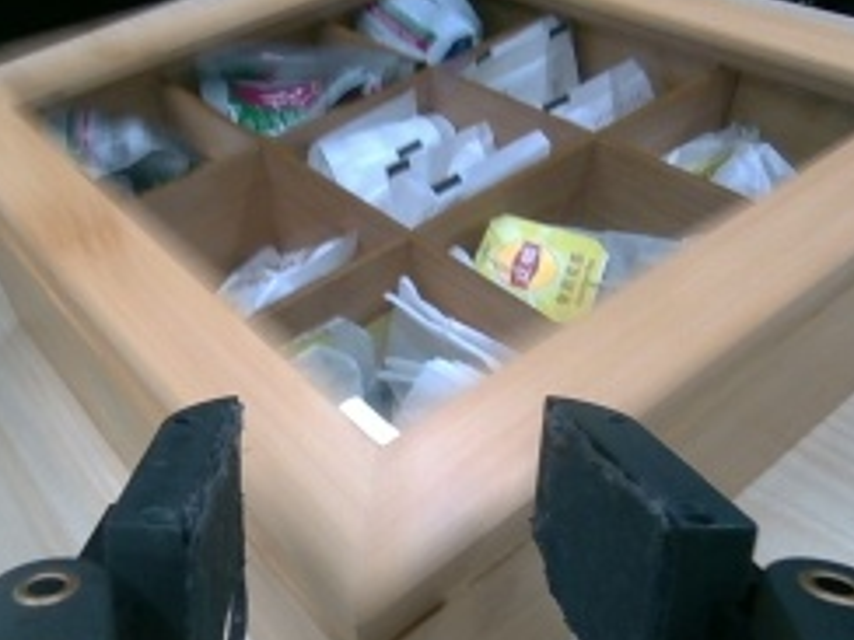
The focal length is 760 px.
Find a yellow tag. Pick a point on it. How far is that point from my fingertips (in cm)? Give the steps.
Where the fingertips would meet: pixel (384, 449), depth ≈ 11.2 cm
Yellow tag: pixel (540, 260), depth ≈ 19.9 cm
Forward = object depth − fingertip depth = 19.9 − 11.2 = 8.7 cm
Right of the fingertips ≈ 4.8 cm
Down from the fingertips ≈ -4.4 cm
Straight-line distance = √(forward² + right² + down²) = √(8.7² + 4.8² + (-4.4)²) = 10.9 cm
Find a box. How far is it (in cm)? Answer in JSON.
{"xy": [404, 627], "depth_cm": 11.9}
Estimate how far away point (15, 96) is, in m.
0.240
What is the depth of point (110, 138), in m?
0.241
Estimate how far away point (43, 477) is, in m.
0.249
